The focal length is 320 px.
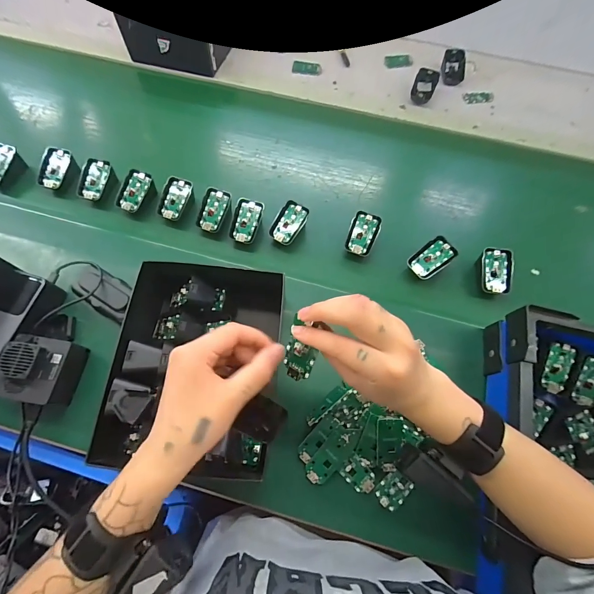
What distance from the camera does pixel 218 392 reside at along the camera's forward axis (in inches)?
9.69

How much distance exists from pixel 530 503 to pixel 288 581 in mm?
217

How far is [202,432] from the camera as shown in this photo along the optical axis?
0.24 meters

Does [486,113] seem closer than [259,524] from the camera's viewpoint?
No

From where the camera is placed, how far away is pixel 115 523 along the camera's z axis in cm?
23.4

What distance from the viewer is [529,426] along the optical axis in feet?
1.13

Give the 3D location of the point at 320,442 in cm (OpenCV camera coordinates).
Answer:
(2.9, 18.1, 40.0)

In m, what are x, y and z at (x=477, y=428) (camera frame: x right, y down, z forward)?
(0.154, 0.112, 0.275)

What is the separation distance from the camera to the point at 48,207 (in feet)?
1.75

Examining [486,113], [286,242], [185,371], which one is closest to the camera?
[185,371]

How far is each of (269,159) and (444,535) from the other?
0.62 meters

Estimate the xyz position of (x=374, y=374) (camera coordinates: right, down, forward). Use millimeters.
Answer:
(57, 57, 238)

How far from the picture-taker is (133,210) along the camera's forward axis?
0.52 m

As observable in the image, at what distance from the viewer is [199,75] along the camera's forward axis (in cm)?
69.2

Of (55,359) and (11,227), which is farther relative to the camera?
(11,227)

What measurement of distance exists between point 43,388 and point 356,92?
2.460 ft

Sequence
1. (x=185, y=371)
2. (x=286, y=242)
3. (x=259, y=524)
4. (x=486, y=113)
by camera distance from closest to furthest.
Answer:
(x=185, y=371) < (x=259, y=524) < (x=286, y=242) < (x=486, y=113)

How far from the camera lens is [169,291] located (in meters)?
0.47

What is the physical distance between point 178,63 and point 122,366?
0.65 meters

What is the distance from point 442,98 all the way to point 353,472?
746 millimetres

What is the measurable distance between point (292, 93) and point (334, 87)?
0.09 m

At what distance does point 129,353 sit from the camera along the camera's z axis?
375 millimetres

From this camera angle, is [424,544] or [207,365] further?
[424,544]
